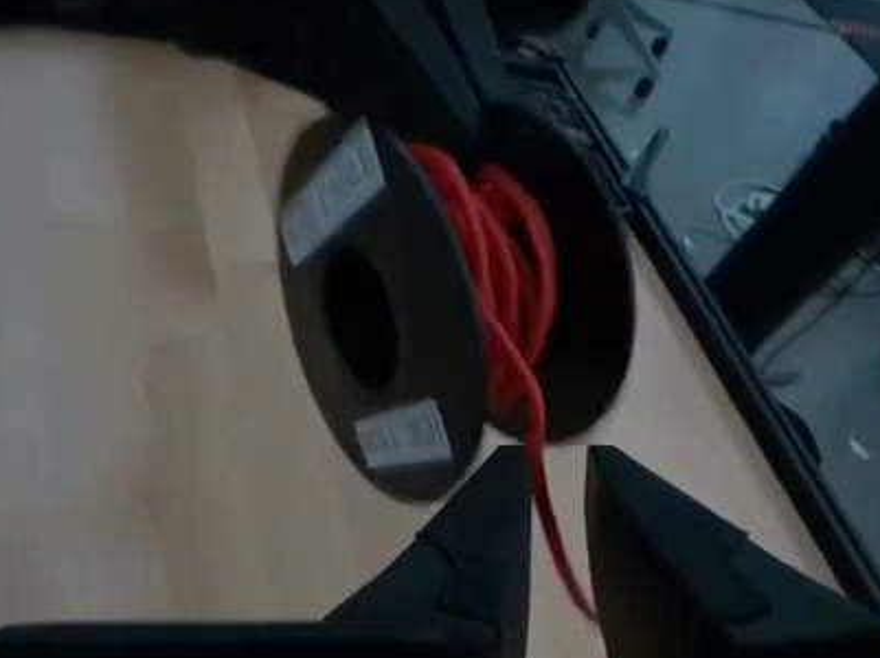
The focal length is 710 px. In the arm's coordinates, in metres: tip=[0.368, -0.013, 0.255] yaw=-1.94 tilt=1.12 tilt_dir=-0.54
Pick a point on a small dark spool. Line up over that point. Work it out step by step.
Small dark spool: at (378, 290)
Where the gripper would land: below the picture
Offset right in the picture ≈ -0.031 m
Offset up in the picture ≈ 0.024 m
Picture right, in the arm's axes = (cos(yaw), sin(yaw)) = (cos(-1.94), sin(-1.94)) = (-0.361, -0.933)
Picture up, in the arm's axes = (-sin(yaw), cos(yaw)) = (0.933, -0.361)
Move = offset right × picture right + offset up × picture up = -0.031 × (-0.361, -0.933) + 0.024 × (0.933, -0.361) = (0.034, 0.020) m
Goal = tip + move = (0.368, -0.013) + (0.034, 0.020) = (0.402, 0.007) m
Length of the move = √(0.034² + 0.020²) = 0.039 m
Lined up before the move (within 0.02 m)? 0.039 ≥ 0.02, so no
